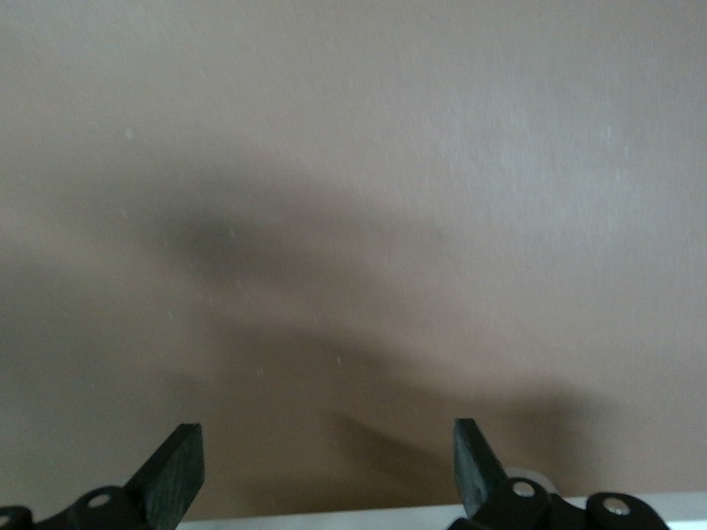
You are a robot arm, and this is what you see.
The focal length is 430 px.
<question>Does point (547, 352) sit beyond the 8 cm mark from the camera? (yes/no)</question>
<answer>yes</answer>
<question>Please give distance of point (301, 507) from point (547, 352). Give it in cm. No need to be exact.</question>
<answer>15</answer>
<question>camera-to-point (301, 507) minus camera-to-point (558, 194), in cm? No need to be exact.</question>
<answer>4</answer>
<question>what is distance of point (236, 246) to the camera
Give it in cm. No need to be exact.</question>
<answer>20</answer>
